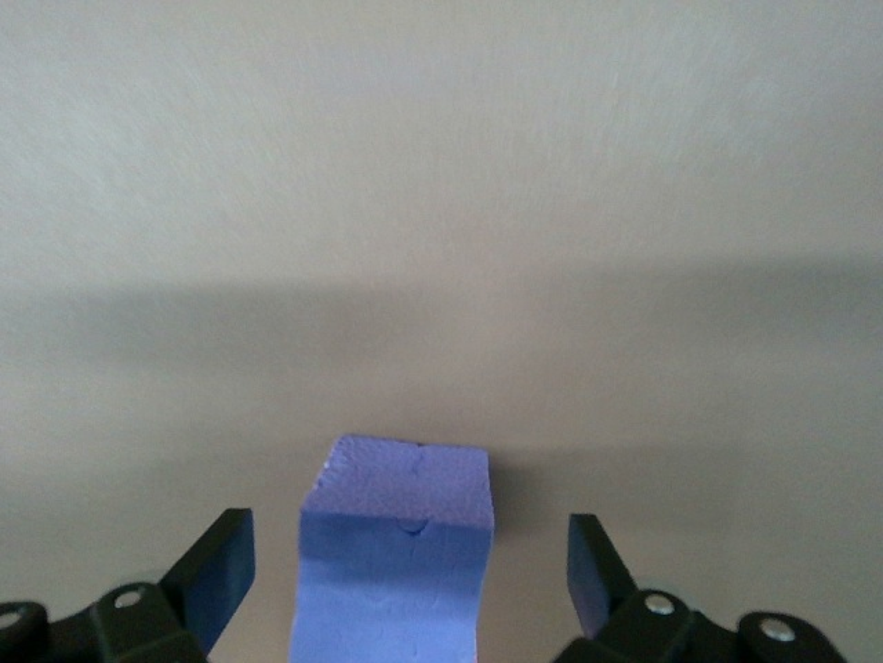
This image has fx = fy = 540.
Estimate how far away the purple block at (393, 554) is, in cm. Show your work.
Actual size: about 5.4 cm
Endpoints: (299, 547), (486, 561)
Size in the image = sqrt((486 - 299)^2 + (561 - 547)^2) = 188 px
Depth = focal length * actual size / size in the image = 540 * 5.4 / 188 = 15.5 cm
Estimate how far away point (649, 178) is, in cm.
18.3
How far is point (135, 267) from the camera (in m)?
0.195
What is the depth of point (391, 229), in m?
0.190
